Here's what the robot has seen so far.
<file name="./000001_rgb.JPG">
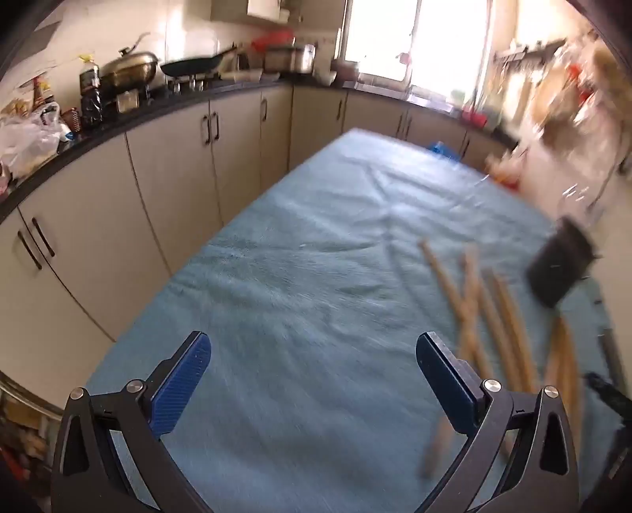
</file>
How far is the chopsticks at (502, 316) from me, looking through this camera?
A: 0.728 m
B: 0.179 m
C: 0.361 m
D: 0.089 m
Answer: B
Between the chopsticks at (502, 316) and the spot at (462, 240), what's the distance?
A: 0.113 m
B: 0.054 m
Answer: A
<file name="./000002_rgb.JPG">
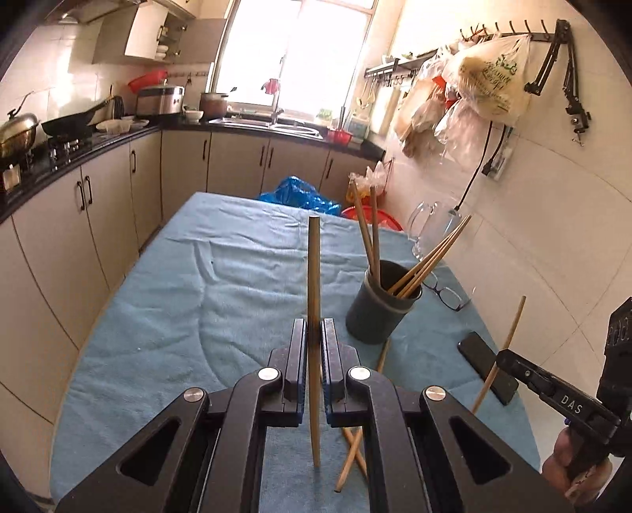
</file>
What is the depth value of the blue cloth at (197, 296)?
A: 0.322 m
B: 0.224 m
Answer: A
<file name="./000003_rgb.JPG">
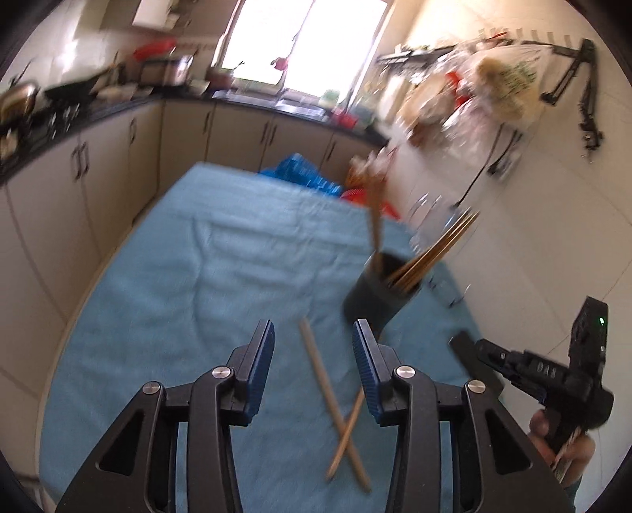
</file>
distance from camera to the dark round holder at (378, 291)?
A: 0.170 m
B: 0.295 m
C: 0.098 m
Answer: B
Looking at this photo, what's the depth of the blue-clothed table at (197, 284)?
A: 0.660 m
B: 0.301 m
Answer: B
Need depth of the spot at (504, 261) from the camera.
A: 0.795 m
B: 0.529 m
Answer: B
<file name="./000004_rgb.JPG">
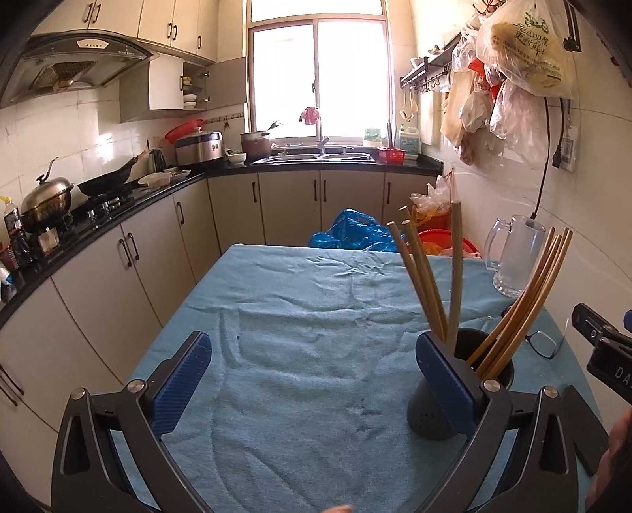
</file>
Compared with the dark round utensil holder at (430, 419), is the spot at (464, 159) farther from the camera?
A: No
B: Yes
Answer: B
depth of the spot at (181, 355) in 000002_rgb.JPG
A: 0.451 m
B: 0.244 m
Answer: B
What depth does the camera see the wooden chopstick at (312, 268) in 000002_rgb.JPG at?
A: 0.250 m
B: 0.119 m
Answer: B
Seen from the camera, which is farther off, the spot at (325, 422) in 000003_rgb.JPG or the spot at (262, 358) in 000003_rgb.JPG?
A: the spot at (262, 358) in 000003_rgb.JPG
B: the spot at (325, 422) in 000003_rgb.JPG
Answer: B
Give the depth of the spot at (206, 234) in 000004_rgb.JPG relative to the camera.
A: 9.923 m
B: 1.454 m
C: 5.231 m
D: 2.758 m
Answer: B
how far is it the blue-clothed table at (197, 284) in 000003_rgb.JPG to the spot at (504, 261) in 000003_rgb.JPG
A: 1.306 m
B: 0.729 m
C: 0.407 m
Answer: B
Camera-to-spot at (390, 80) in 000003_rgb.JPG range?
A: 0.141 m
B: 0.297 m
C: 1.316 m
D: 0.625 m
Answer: C
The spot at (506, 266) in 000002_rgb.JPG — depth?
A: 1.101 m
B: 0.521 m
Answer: B
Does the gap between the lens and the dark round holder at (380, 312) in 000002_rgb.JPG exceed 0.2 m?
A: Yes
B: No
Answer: A
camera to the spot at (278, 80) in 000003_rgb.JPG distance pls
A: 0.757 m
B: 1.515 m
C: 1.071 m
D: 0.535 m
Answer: B
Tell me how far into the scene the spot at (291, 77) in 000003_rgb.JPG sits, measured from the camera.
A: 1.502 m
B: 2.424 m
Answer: A
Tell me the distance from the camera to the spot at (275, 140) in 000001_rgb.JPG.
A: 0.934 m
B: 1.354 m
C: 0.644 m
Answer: B
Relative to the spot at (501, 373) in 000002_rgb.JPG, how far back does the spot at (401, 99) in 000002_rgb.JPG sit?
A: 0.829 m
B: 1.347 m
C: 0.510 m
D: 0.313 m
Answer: A
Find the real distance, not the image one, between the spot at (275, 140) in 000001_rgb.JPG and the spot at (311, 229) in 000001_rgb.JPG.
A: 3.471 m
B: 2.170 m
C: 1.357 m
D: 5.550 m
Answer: C
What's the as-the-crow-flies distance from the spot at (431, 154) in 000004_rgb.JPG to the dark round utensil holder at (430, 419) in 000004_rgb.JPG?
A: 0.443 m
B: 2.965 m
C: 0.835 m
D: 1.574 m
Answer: D
